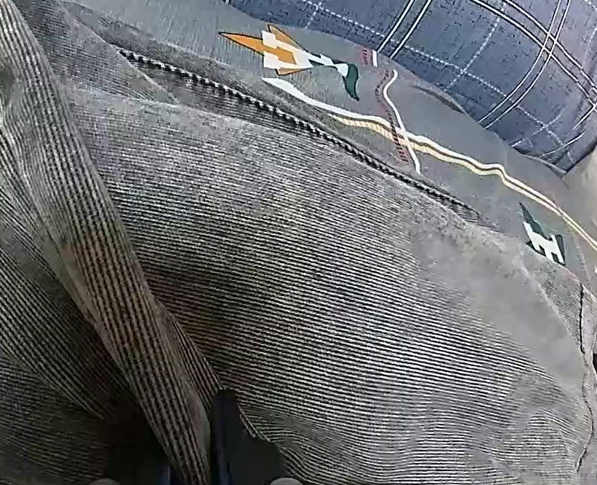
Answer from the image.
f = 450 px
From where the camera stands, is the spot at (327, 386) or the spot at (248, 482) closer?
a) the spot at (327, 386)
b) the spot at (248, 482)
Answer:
b
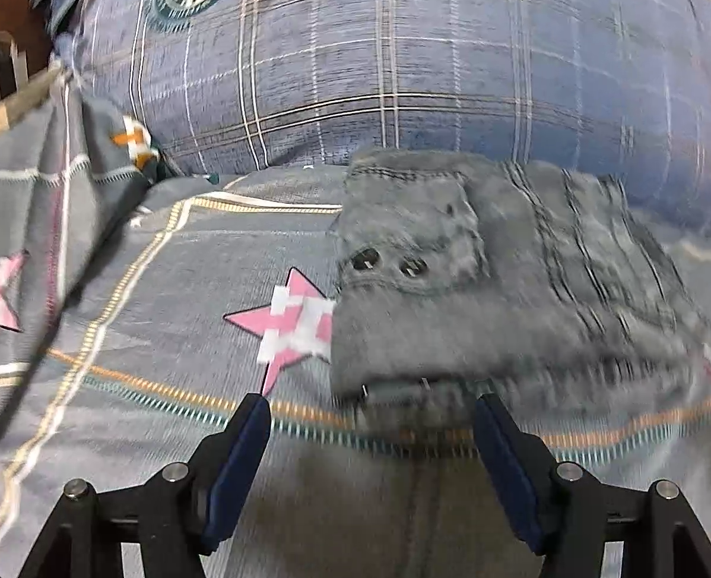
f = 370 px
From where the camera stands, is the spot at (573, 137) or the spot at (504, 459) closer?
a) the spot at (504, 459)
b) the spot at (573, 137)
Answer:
a
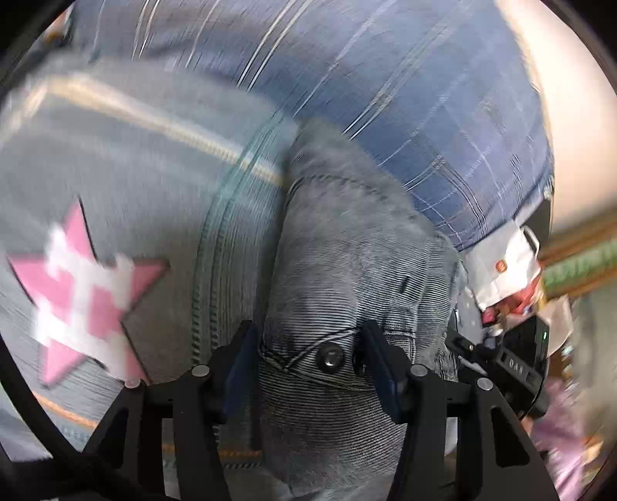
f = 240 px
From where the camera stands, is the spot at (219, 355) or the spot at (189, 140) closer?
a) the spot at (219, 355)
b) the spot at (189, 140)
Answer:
a
